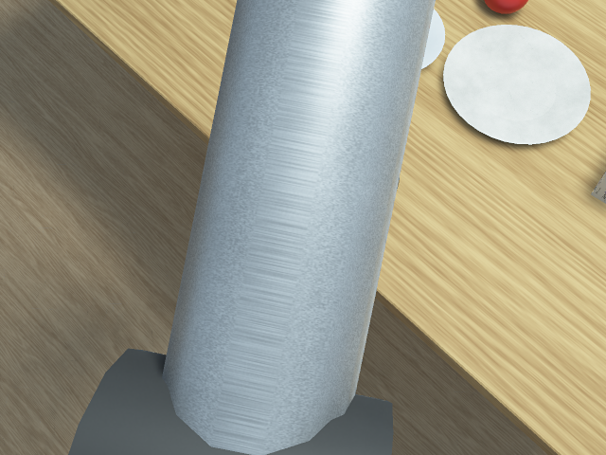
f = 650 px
- Which lies at the greater depth: the surface at x=429, y=47 or the surface at x=234, y=114?
[1] the surface at x=429, y=47
[2] the surface at x=234, y=114
- 1
- Is the separation between the plate @ x=517, y=84 and the camera under 20 in?
[1] No
[2] Yes
- 1
- Which of the two, the surface at x=99, y=150 or the surface at x=329, y=101, is further from the camera?
[1] the surface at x=99, y=150
[2] the surface at x=329, y=101
- 1
- Which is farther out, the surface at x=12, y=62 or the surface at x=66, y=433?
[1] the surface at x=66, y=433
[2] the surface at x=12, y=62
- 2
